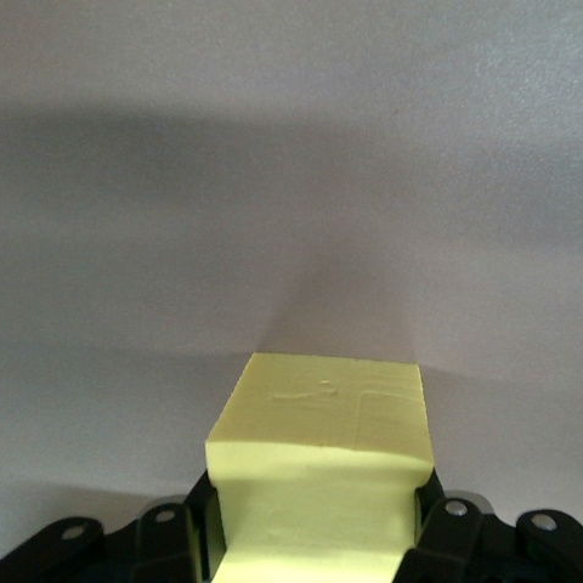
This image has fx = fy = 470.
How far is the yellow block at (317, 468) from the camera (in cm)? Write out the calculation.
True size ≈ 6.1 cm
Endpoints: (208, 468), (431, 468)
Size in the image = 431 − 208 = 223 px
Distance from the camera = focal length × true size ÷ size in the image = 470 × 6.1 ÷ 223 = 12.9 cm
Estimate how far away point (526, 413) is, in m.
0.18
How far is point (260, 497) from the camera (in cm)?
13.1
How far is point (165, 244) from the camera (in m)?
0.16
